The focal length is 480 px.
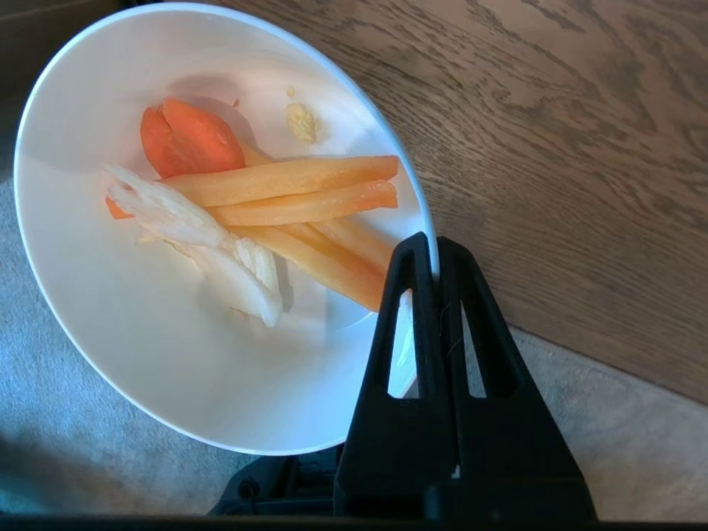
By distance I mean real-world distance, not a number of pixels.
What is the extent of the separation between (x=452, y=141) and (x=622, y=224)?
0.658 feet

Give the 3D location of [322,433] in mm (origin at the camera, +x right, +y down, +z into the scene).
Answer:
(-9, 49, 140)

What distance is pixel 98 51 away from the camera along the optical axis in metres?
0.117

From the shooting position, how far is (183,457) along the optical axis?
2.767 ft

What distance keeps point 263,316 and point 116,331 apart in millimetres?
45

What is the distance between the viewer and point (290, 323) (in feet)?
0.559

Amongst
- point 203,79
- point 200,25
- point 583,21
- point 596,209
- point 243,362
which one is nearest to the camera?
point 200,25

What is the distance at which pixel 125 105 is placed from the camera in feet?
0.451

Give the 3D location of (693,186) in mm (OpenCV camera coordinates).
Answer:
(333, -78, 435)

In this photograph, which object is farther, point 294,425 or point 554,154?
point 554,154

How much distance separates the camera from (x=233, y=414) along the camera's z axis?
0.151 metres

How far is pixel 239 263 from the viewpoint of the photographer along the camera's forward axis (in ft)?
0.515

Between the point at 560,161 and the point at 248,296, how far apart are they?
1.258ft

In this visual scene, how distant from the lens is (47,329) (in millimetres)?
695

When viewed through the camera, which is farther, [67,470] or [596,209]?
[67,470]

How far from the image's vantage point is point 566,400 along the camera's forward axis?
2.074 ft

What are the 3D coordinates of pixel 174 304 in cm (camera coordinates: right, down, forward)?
(-6.1, 1.4, 16.8)

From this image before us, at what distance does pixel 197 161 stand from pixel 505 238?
41.2 centimetres

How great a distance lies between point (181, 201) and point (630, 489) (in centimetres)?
86.8

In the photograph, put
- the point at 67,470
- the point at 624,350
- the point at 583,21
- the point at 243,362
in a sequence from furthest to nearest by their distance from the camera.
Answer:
the point at 67,470 > the point at 624,350 > the point at 583,21 > the point at 243,362

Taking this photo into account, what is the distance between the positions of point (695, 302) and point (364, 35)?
46.2cm

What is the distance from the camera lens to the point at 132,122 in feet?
0.474

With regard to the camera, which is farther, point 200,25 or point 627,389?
point 627,389
